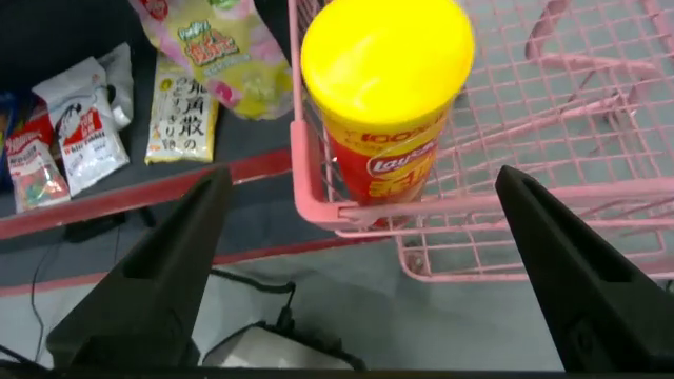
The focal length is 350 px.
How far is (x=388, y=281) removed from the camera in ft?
2.945

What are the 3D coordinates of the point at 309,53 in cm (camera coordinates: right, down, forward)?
(-1.0, -5.4, 13.8)

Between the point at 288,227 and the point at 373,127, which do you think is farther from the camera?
the point at 288,227

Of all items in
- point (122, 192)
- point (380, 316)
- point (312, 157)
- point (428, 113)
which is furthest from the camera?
point (380, 316)

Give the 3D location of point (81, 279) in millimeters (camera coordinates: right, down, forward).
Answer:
(-830, 295, 1134)

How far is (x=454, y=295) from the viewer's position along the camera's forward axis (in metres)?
0.839

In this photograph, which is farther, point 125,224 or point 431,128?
point 125,224

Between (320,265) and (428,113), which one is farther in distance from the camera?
(320,265)

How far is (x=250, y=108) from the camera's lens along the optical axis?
1.695 ft

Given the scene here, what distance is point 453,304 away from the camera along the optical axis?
2.738 ft

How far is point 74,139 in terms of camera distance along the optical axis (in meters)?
0.614

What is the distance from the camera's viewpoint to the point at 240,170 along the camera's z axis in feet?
1.814

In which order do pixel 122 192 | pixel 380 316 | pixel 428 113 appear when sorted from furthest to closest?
1. pixel 380 316
2. pixel 122 192
3. pixel 428 113

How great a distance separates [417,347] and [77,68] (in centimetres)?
92.7

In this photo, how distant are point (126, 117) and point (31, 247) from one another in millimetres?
980

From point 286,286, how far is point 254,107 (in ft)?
1.953

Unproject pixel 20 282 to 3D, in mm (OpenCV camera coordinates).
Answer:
(-1086, 322, 1200)

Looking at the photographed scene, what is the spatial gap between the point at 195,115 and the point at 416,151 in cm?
48.4

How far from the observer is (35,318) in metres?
1.251

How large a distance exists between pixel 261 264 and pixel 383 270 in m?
0.358

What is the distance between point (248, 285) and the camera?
1.004m

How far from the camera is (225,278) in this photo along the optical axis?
1.029 m

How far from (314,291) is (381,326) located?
0.202 meters
